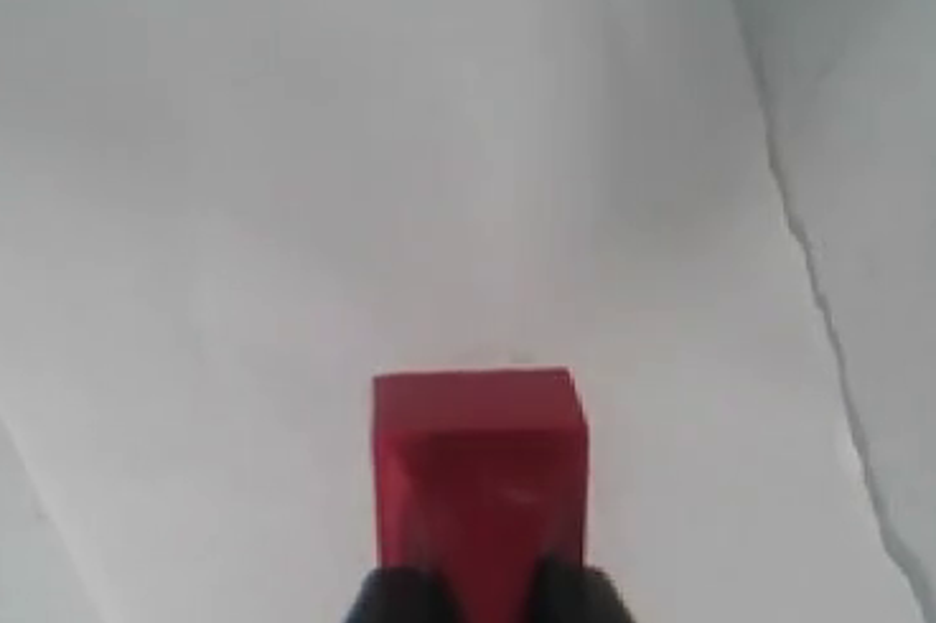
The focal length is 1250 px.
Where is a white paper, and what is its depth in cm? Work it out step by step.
Position in the image: (408, 105)
Endpoints: (35, 477), (789, 239)
Apparent span = √((789 - 35)² + (477 - 239)²) = 791 px
Real span ≈ 10.4 cm
Distance = focal length · real span / apparent span = 1250 · 10.4 / 791 = 16.4 cm
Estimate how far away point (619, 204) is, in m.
0.164
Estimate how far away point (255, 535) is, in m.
0.168
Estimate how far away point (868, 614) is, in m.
0.181
